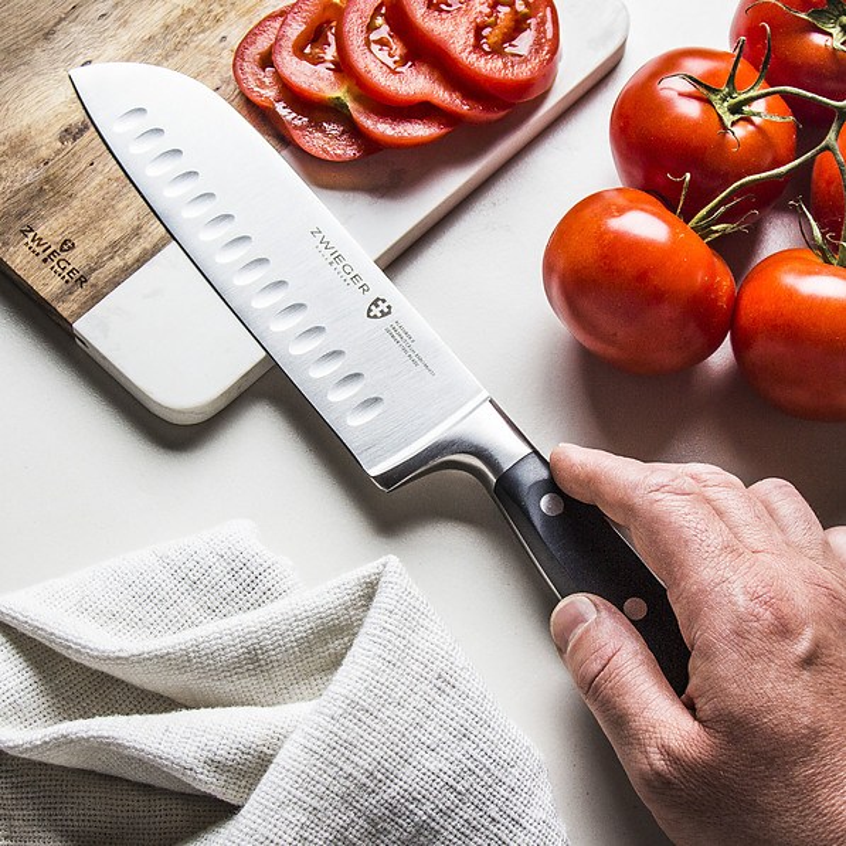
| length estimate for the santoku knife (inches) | 11.8 |
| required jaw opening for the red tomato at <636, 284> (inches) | 2.7 |
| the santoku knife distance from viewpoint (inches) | 23.6 |
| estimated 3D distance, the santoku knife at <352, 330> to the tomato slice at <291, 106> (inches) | 3.7 |
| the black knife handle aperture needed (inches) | 1.1 |
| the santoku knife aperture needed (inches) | 1.9 |
